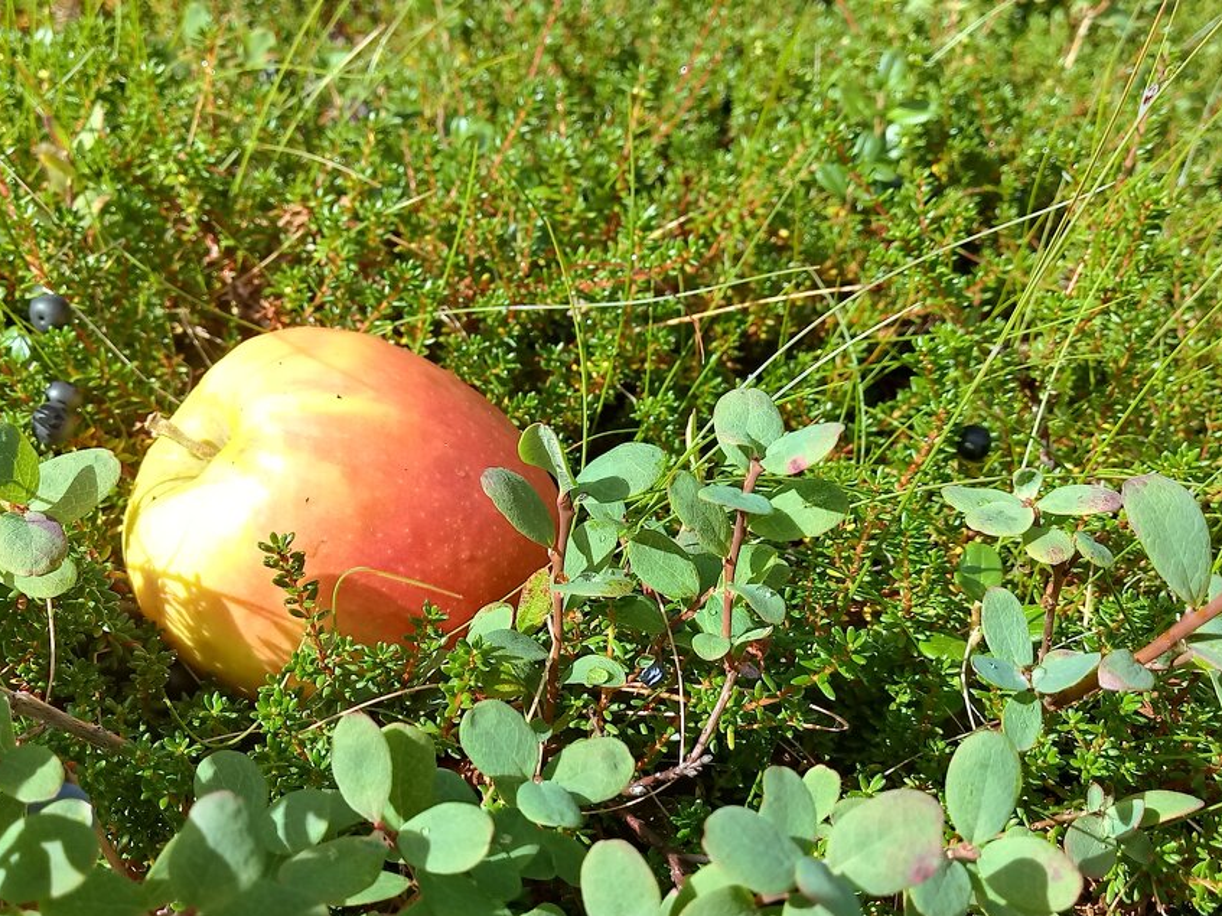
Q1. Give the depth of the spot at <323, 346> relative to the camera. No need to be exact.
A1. Somewhere near 34 centimeters.

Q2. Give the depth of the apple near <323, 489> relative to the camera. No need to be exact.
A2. Somewhere near 32 centimeters.

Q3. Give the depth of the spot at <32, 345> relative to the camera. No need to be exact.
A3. Somewhere near 38 centimeters.

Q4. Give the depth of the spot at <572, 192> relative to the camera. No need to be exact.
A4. Somewhere near 41 centimeters.

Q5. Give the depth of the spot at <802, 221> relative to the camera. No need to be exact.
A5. Somewhere near 42 centimeters.

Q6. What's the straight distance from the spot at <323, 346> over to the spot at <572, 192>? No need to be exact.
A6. I'd say 10 centimeters.

